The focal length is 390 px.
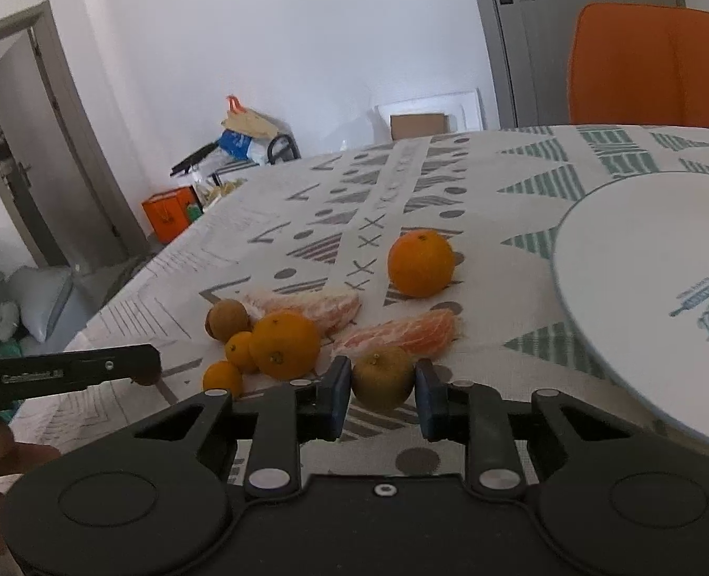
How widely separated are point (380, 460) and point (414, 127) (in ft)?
5.421

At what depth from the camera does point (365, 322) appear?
0.782 ft

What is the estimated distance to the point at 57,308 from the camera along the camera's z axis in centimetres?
136.0

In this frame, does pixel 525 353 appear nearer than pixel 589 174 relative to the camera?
Yes

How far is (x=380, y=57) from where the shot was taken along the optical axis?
148.8 centimetres

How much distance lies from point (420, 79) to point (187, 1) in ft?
4.354

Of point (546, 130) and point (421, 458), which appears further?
point (546, 130)

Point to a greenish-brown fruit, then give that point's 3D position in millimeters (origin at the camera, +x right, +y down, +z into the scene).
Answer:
(382, 377), at (9, 29, 125)

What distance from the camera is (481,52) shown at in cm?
133.1

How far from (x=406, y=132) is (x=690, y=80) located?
1.289 metres

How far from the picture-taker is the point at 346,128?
5.226ft

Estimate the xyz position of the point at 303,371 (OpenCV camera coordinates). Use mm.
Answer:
(-28, 46, 210)

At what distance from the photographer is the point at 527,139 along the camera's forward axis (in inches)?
15.14

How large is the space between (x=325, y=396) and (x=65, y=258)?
338.7 centimetres

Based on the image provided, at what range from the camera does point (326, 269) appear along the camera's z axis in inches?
11.52

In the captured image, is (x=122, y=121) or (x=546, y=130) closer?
(x=546, y=130)

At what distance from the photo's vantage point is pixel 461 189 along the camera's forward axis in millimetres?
325

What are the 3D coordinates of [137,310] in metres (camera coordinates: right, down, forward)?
(-0.209, 0.023, 0.338)
